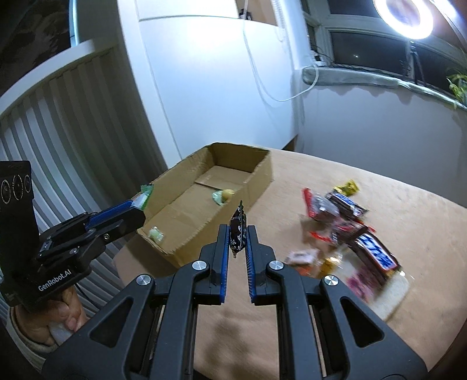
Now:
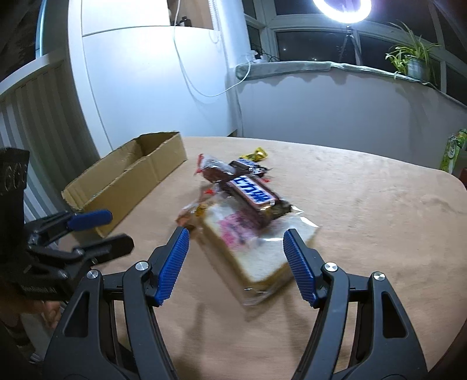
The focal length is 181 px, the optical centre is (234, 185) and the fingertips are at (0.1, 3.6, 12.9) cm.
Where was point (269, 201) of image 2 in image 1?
[391, 265]
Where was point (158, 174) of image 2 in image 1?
[250, 201]
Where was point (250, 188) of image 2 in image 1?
[377, 251]
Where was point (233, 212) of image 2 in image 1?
[355, 269]
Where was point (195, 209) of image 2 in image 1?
[321, 263]
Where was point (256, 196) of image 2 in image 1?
[383, 261]
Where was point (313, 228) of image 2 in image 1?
[407, 282]
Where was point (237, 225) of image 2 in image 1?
[361, 283]
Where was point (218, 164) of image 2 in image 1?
[326, 203]
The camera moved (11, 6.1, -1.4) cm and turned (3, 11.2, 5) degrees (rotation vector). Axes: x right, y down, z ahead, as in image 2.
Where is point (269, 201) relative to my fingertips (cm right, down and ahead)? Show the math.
Match in image 1: (391, 265)
Lens distortion: too large to triangulate
Depth by eye ≈ 15.2 cm
Right of the camera = (x − centre x) × depth / focal length = (269 − 234) × 15.2 / 181 = 2.9 cm
Down from the camera = (y − centre y) × depth / focal length = (201 − 185) × 15.2 / 181 = 1.3 cm
From the fingertips = (right, down, depth) − fingertips = (2.9, 1.3, 15.2) − (0.1, 3.6, 12.9) = (2.8, -2.3, 2.3) cm
Between the fingers? no
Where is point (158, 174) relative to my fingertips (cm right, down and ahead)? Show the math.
Match in image 1: (250, 201)
Lens distortion: too large to triangulate
Depth by eye ≈ 31.2 cm
Right of the camera ≈ -13.8 cm
Down from the camera ≈ -2.0 cm
From the fingertips = (right, down, depth) − fingertips = (-13.8, -2.0, 31.2) − (0.1, 3.6, 12.9) = (-13.9, -5.6, 18.3) cm
Between the fingers? no
